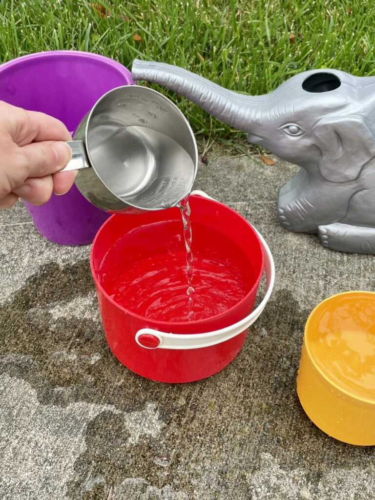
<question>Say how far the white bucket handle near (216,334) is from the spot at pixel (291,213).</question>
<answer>22.2 centimeters</answer>
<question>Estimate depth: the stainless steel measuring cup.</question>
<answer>64.4 centimeters</answer>
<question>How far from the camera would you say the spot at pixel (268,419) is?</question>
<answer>63.9 centimeters</answer>
